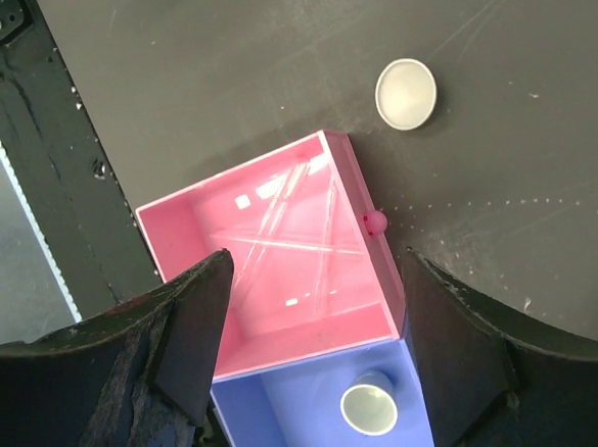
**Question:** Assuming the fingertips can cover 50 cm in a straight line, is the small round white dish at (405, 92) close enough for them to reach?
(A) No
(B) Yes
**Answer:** B

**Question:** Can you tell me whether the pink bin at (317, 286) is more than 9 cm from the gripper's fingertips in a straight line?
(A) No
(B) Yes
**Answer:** B

